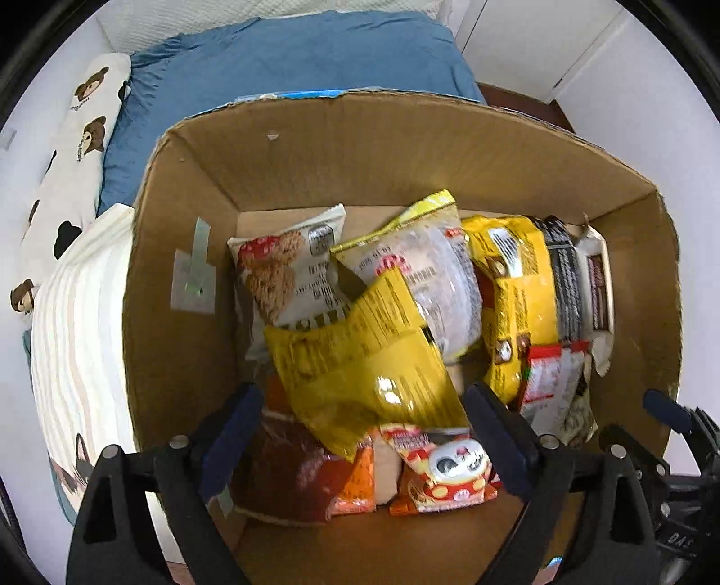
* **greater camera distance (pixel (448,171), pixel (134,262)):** pixel (448,171)
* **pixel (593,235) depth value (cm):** 15
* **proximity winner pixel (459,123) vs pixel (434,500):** pixel (459,123)
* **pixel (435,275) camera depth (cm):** 14
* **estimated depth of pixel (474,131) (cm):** 11
